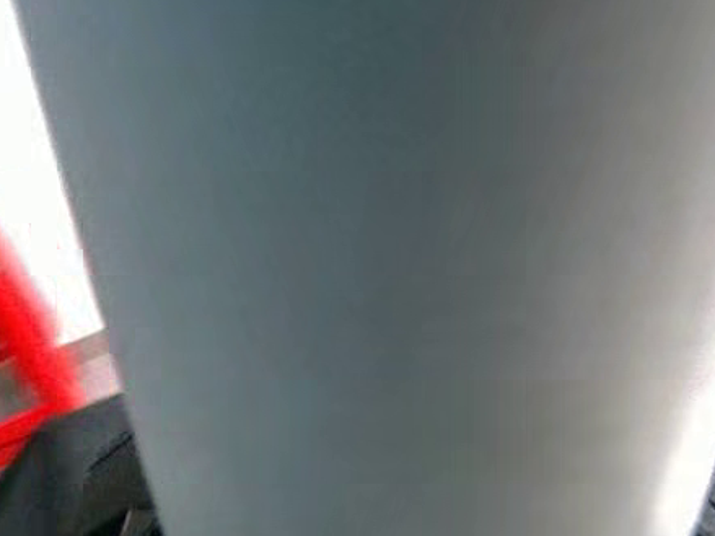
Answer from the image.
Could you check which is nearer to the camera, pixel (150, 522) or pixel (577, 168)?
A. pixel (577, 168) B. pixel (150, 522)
A. pixel (577, 168)

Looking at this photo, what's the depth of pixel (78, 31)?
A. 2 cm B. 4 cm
B. 4 cm

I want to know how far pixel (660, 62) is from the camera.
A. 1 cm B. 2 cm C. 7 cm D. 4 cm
D. 4 cm

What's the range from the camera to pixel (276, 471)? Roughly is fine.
5 cm.

